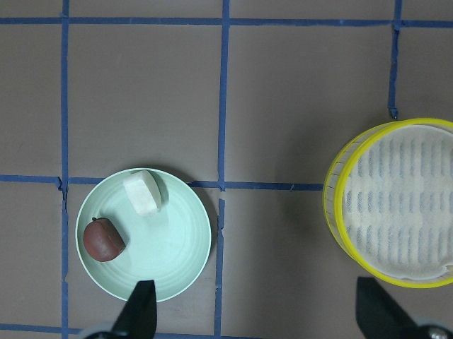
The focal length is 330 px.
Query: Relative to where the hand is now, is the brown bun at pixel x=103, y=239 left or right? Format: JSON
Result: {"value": "left"}
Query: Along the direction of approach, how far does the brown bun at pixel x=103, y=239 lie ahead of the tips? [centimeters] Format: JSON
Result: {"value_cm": 30.4}
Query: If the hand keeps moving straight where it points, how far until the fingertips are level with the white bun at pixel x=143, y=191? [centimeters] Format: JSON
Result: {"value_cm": 30.9}
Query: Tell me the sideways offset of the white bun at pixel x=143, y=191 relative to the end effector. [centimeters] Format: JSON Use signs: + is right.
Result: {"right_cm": -13.4}
